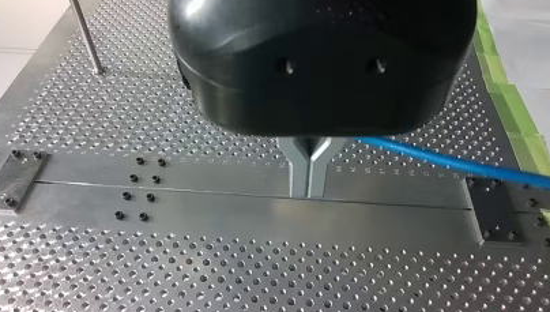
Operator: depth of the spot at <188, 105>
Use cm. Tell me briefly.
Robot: About 66 cm.
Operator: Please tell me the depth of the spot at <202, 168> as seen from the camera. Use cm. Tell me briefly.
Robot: Approximately 57 cm.
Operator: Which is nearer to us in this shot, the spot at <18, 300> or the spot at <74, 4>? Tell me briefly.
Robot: It looks like the spot at <18, 300> is nearer.
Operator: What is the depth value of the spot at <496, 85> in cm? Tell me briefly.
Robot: About 70 cm from the camera.
